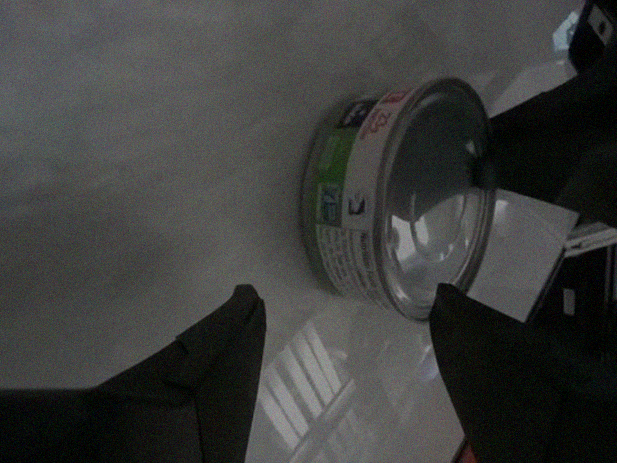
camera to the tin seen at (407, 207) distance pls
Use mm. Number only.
136
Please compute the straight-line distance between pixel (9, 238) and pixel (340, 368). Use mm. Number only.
134
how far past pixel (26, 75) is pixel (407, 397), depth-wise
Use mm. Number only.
144
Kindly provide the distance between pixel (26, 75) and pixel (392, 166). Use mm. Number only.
94
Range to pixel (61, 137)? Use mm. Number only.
92
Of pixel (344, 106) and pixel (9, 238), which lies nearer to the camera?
pixel (9, 238)
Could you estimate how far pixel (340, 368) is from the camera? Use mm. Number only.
180
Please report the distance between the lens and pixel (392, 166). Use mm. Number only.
126
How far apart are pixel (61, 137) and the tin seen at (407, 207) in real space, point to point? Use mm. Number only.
99
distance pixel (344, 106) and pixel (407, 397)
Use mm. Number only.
164
